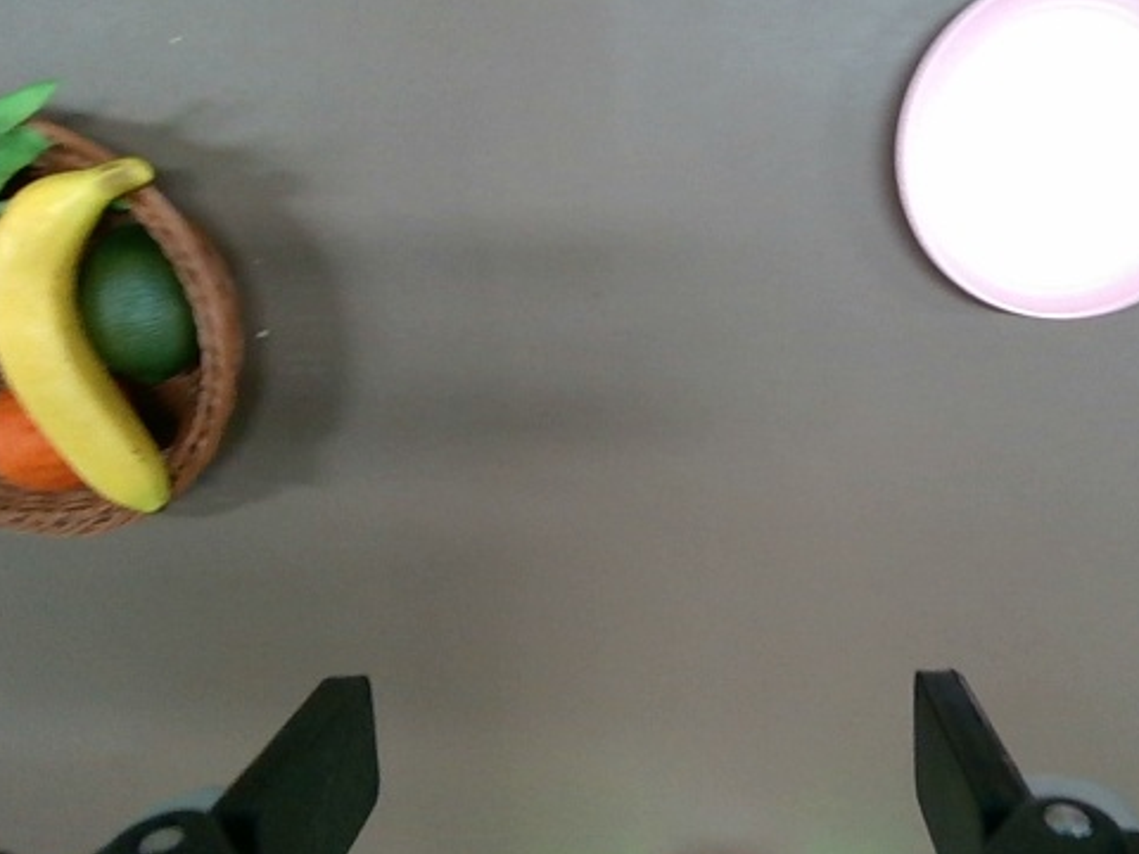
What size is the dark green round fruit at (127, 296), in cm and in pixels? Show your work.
Physical size ~ 8.3 cm
Endpoints: (100, 241), (169, 379)
Apparent size = sqrt((169 - 100)**2 + (379 - 241)**2) = 154 px
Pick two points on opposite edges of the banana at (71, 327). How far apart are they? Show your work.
Physical size ~ 16.1 cm
Endpoints: (63, 175), (79, 476)
Apparent size = sqrt((79 - 63)**2 + (476 - 175)**2) = 301 px
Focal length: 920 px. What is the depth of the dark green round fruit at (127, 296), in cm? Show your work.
Depth = focal length * physical size / apparent size = 920 * 8.3 / 154 = 49.6 cm
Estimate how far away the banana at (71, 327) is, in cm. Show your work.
Depth = focal length * physical size / apparent size = 920 * 16.1 / 301 = 49.2 cm
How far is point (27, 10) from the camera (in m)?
0.53
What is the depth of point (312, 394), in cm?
58.8
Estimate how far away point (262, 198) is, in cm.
55.7
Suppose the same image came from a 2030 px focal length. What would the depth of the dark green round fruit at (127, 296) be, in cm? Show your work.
Depth = focal length * physical size / apparent size = 2030 * 8.3 / 154 = 109.4 cm
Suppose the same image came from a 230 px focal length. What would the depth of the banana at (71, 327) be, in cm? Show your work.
Depth = focal length * physical size / apparent size = 230 * 16.1 / 301 = 12.3 cm
